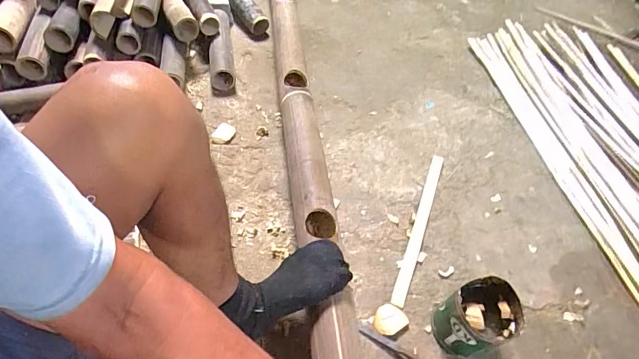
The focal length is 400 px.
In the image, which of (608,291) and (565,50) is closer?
(608,291)

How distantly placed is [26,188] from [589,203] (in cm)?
104.6

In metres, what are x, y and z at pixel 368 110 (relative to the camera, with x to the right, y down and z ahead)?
(0.122, -0.180, 1.076)

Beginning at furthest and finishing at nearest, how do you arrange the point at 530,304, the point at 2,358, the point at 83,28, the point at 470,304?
the point at 83,28, the point at 530,304, the point at 470,304, the point at 2,358

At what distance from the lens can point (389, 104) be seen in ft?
3.583

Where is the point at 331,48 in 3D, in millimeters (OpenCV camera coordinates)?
(28, -395, 1234)

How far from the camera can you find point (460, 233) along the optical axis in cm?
86.4

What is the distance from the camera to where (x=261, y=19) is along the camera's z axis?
1.203 meters

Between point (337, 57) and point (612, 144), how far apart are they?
71.8 cm

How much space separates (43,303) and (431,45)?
48.88 inches

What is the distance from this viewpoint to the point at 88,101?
29.7cm

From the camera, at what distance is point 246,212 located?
82.1cm

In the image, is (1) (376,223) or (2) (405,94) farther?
(2) (405,94)

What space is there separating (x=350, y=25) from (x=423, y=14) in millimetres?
245

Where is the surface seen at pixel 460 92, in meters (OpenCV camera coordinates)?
(0.370, -0.233, 1.144)

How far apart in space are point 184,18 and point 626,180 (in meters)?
1.093

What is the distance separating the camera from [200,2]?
3.587ft

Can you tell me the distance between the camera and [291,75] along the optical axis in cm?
98.1

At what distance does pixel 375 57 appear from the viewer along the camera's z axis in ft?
4.021

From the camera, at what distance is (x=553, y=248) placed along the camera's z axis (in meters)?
0.862

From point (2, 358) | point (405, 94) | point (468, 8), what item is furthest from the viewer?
point (468, 8)

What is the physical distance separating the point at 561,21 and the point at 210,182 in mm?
1374

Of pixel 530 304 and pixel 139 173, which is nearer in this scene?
pixel 139 173
